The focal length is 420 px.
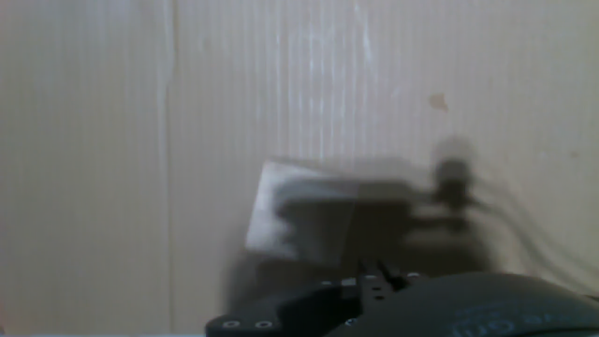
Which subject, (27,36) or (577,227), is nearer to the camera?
(27,36)

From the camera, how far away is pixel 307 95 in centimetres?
31.1

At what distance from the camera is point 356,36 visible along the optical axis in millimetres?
307

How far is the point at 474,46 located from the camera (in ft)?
1.010

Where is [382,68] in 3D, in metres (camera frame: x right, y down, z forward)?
(0.056, -0.074, 0.310)

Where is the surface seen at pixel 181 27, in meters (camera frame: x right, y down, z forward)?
(-0.089, -0.102, 0.304)

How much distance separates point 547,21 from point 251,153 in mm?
235

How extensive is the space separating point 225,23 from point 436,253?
0.232 m

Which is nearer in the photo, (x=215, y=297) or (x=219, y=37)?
(x=219, y=37)

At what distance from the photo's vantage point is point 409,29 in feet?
1.006

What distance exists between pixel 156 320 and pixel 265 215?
117mm

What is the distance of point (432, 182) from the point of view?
31.9cm

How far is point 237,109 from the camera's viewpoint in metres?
0.311

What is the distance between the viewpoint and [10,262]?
12.56 inches

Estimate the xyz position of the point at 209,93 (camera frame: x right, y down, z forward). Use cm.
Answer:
(-7.0, -5.6, 30.9)

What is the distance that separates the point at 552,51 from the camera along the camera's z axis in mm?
308

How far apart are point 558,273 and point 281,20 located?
0.931 feet

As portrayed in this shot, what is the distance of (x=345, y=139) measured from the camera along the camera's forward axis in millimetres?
315

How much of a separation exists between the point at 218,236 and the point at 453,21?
0.766 ft

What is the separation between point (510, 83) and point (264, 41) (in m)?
0.182
